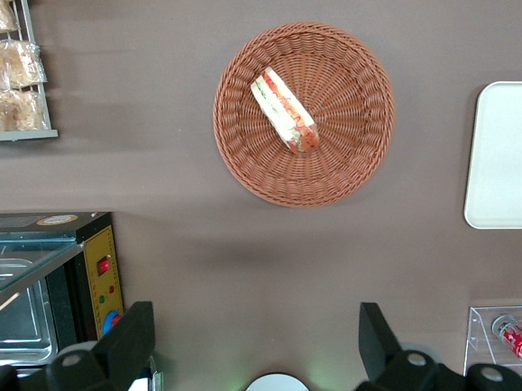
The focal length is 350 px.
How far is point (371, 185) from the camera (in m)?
0.644
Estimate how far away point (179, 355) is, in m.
0.728
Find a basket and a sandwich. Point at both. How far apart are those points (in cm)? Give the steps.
Basket: pixel (355, 146), depth ≈ 61.4 cm
Sandwich: pixel (283, 110), depth ≈ 51.6 cm
Offset across the image ≈ 13.2 cm
Depth offset = 61.4 - 51.6 = 9.8 cm
Distance = √(offset across the image² + depth offset²) = √(13.2² + 9.8²) = 16.4 cm
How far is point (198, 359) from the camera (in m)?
0.730
